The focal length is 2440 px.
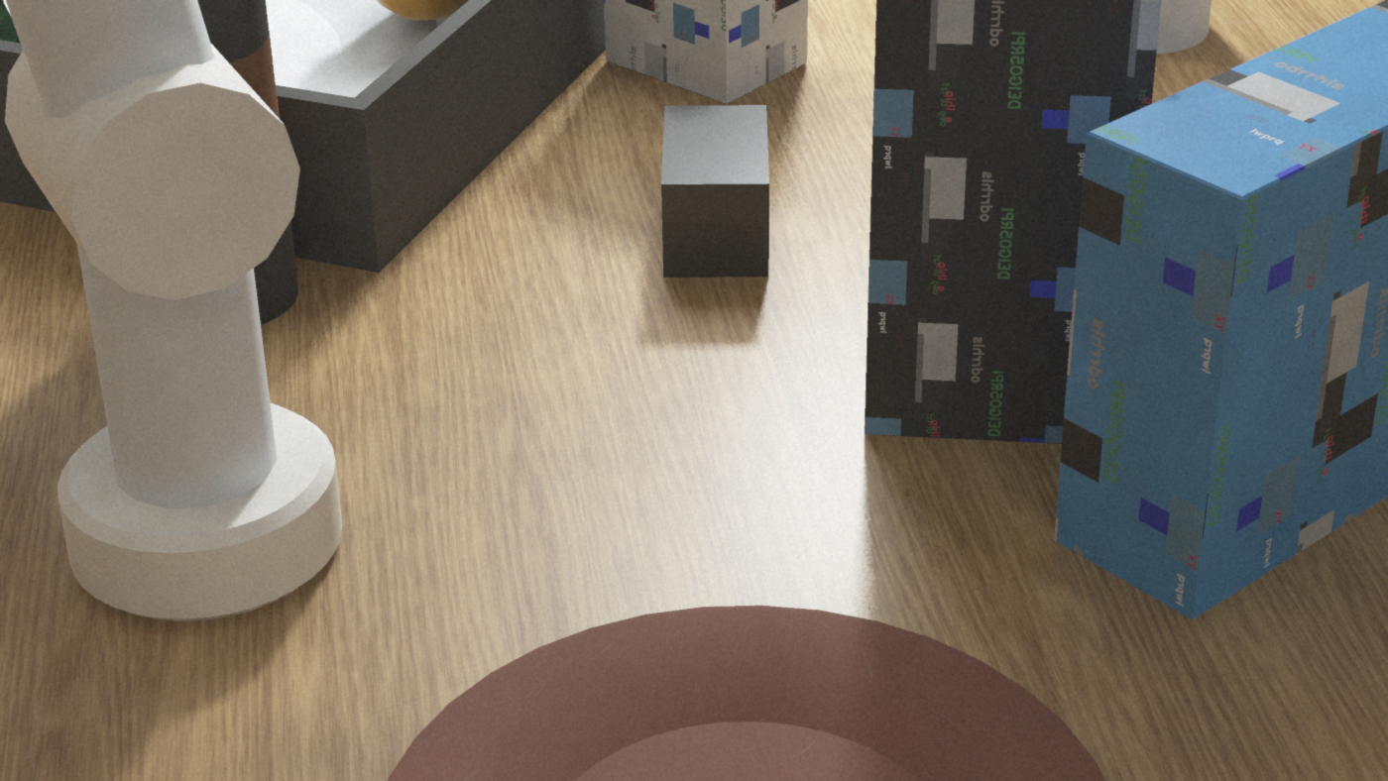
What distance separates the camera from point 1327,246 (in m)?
0.772

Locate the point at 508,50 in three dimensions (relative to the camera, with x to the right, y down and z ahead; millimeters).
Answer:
(-84, -154, 1102)

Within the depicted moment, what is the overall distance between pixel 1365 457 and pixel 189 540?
402 mm

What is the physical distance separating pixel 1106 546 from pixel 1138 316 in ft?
0.303

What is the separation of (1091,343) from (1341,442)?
0.101 meters

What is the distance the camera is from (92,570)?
817 mm

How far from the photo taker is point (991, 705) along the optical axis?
75.6 centimetres

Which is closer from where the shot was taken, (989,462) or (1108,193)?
(1108,193)

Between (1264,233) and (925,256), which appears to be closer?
(1264,233)

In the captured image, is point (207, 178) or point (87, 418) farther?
point (87, 418)

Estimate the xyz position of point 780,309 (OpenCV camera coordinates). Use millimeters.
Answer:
(35, -33, 991)

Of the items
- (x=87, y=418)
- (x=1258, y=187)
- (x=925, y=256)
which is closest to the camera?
(x=1258, y=187)

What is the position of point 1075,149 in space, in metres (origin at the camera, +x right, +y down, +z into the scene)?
(0.131, -0.083, 0.839)

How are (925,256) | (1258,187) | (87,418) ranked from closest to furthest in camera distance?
(1258,187) < (925,256) < (87,418)

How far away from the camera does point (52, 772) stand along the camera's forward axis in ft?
2.476

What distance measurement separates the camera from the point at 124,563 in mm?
806

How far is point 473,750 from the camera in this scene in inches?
29.23

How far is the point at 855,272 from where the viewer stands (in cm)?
101.7

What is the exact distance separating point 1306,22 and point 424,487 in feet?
1.887

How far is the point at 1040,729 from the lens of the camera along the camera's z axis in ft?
2.444

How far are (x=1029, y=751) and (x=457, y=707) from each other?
0.176 metres

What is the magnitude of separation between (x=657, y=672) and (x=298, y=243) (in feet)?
1.095

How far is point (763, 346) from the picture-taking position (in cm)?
96.6
